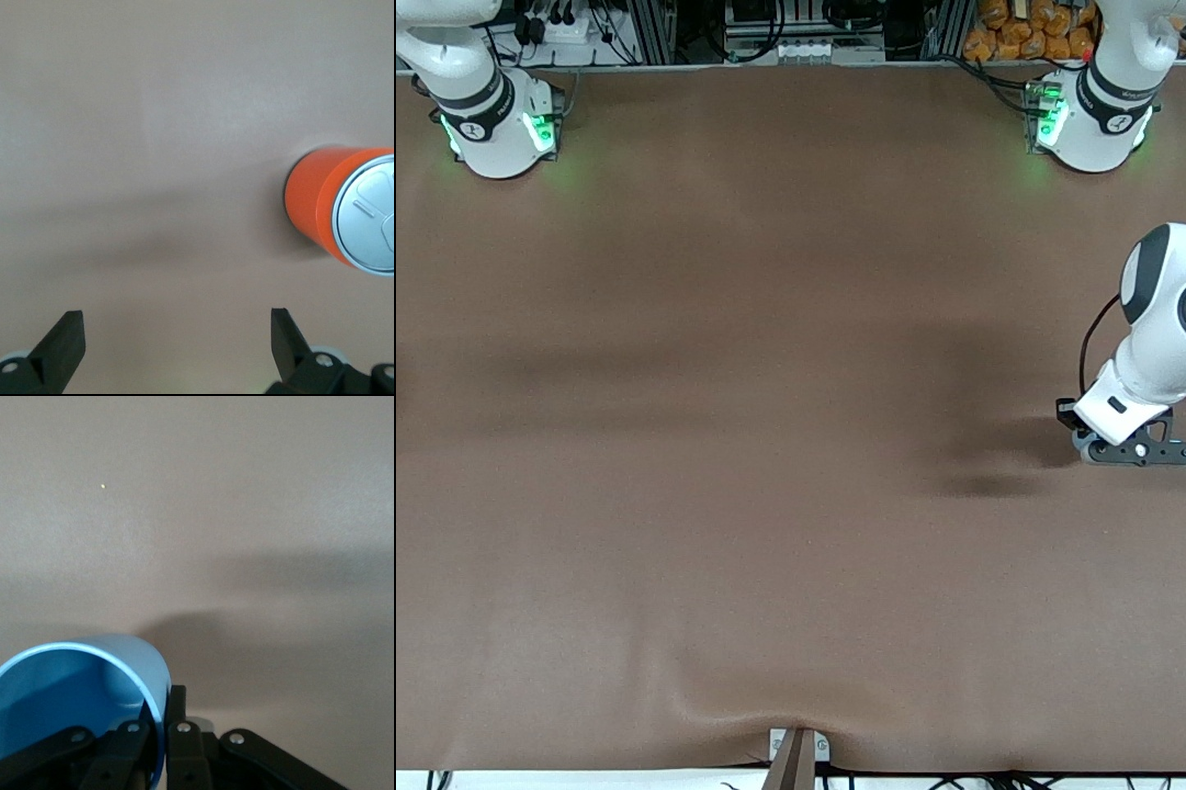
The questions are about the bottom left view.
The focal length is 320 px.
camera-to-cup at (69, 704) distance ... 18.3 cm.
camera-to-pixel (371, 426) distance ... 22.7 cm.
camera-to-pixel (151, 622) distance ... 24.4 cm.
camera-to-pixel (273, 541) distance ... 23.7 cm.
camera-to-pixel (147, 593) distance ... 24.1 cm.
